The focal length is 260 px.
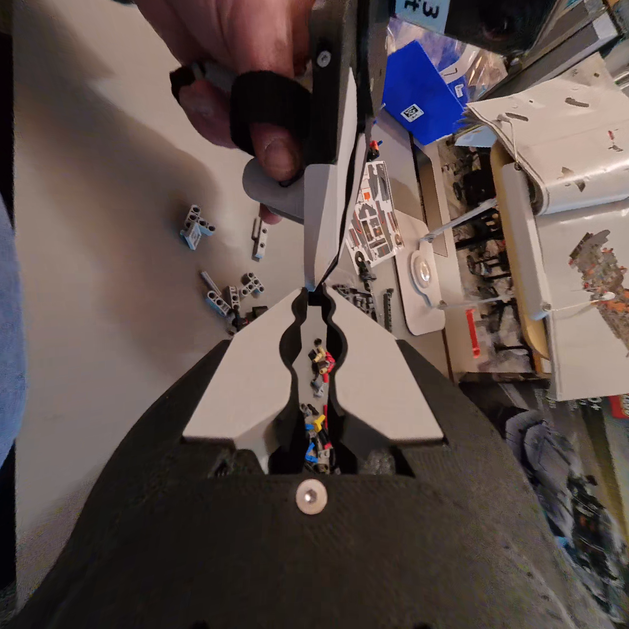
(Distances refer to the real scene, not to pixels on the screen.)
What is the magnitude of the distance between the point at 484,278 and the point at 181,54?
4480mm

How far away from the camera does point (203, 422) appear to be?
2.62 inches

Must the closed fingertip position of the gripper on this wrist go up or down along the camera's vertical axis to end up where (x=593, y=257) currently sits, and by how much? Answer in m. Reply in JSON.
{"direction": "up", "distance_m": 0.059}

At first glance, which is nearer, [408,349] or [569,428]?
[408,349]

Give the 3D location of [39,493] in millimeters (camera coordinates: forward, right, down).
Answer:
(139, -145, 94)

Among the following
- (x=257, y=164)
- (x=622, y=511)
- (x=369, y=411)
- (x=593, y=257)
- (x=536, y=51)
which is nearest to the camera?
(x=369, y=411)

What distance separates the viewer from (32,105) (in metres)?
0.16

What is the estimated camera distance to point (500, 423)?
507 millimetres

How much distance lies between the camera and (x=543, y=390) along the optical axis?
1.502ft

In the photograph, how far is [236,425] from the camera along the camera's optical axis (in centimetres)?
6.6

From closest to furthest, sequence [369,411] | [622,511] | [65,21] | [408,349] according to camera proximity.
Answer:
[369,411] → [408,349] → [65,21] → [622,511]

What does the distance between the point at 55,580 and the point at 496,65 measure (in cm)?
78.0

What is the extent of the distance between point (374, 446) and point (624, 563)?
2.167ft

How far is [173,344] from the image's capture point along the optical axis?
0.20 meters

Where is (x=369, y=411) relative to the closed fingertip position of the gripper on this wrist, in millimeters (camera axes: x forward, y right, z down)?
(-83, 14, 41)

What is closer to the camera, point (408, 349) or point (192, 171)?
point (408, 349)

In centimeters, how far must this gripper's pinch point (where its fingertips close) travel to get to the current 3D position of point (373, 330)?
6.1

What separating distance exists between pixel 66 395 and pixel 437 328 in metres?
0.53

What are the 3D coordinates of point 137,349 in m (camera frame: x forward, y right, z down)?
(0.179, -0.121, 0.023)

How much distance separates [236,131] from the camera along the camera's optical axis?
0.14m

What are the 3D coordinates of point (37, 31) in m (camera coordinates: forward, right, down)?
(0.169, -0.178, -0.181)

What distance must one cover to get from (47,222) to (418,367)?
0.720 ft

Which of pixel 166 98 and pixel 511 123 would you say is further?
pixel 511 123

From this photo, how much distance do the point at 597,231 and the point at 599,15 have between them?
1.979ft

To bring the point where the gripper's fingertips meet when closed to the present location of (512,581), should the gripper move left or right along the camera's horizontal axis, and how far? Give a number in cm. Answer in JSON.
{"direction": "right", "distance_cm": 3.0}

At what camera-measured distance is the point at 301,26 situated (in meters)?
0.13

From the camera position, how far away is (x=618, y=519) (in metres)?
0.40
